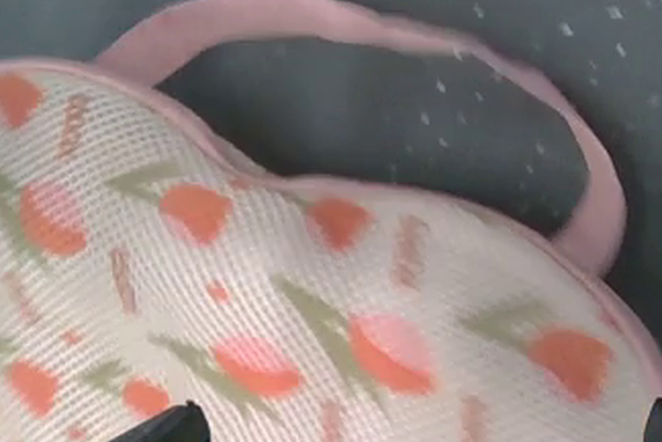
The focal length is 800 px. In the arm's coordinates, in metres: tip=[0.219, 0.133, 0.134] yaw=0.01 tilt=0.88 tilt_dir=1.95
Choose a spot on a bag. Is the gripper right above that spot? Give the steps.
Bag: pixel (419, 377)
Going straight down, the gripper lands at: (537, 369)
Offset right in the image ≈ -0.034 m
Offset up in the image ≈ -0.004 m
Image right, in the arm's axes = (cos(yaw), sin(yaw)) = (cos(0.01), sin(0.01)) = (1.000, 0.010)
Image up, in the arm's axes = (-sin(yaw), cos(yaw)) = (-0.010, 1.000)
Move = offset right * image right + offset up * image up = -0.034 * (1.000, 0.010) + (-0.004) * (-0.010, 1.000) = (-0.034, -0.004) m
New position = tip + move = (0.219, 0.133) + (-0.034, -0.004) = (0.185, 0.129) m
Length of the move = sqrt((-0.034)^2 + (-0.004)^2) = 0.034 m
Lined up (within 0.02 m)? 0.034 >= 0.02, so no
